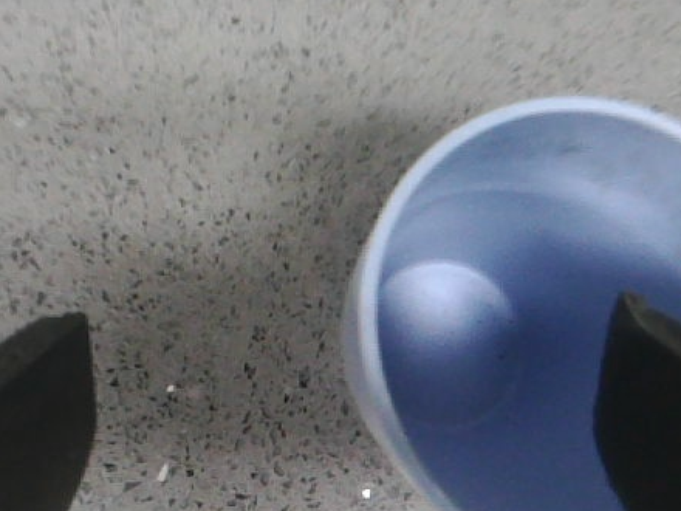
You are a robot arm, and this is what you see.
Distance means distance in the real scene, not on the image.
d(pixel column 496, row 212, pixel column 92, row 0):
0.14 m.
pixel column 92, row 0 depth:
0.23 m.
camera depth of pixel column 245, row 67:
0.23 m.
